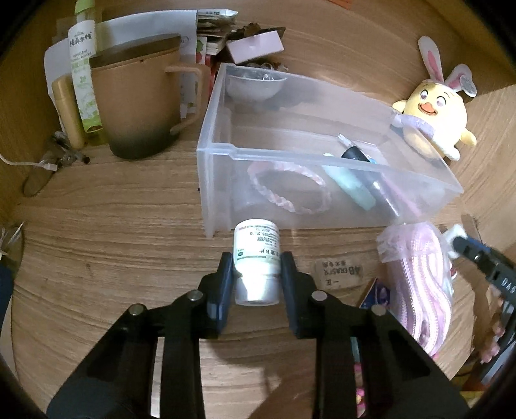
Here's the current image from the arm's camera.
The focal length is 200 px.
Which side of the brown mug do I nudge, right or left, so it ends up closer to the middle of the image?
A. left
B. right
A
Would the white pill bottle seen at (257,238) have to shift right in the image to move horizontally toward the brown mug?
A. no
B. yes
A
